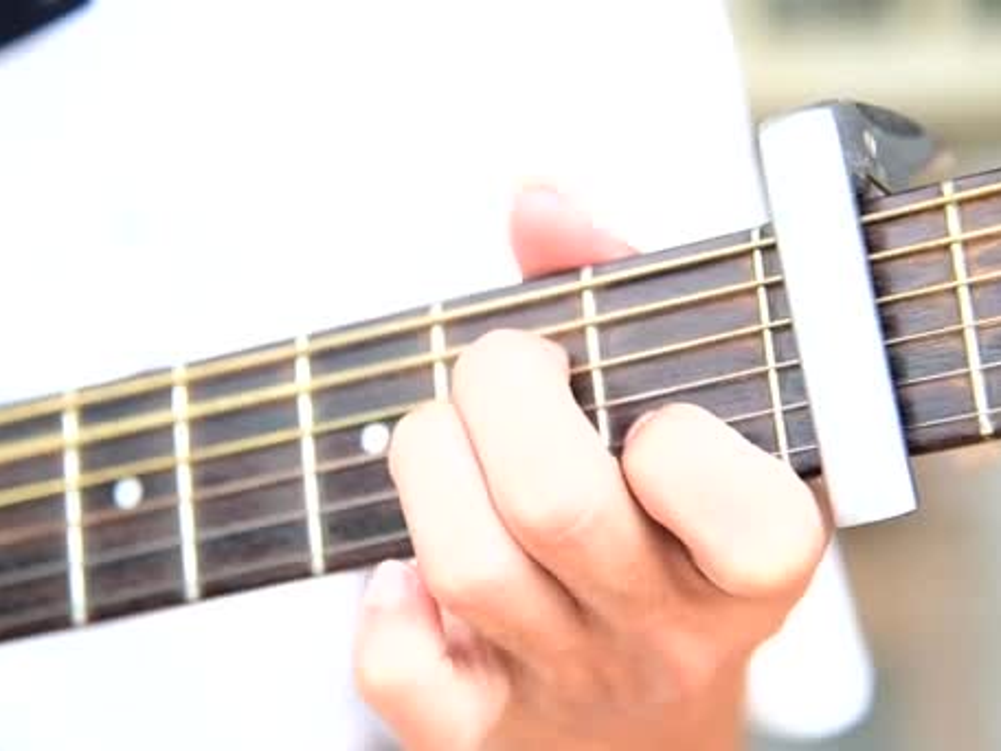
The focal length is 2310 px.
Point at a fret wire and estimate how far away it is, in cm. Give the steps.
Location: (966, 312)
Edges: (947, 181), (986, 435)
Size in the image = sqrt((986 - 947)^2 + (435 - 181)^2) = 257 px
Physical size: about 4.4 cm
Depth = focal length * physical size / size in the image = 2310 * 4.4 / 257 = 39.5 cm
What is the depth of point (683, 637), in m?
0.420
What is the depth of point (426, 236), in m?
0.529
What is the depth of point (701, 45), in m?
0.535
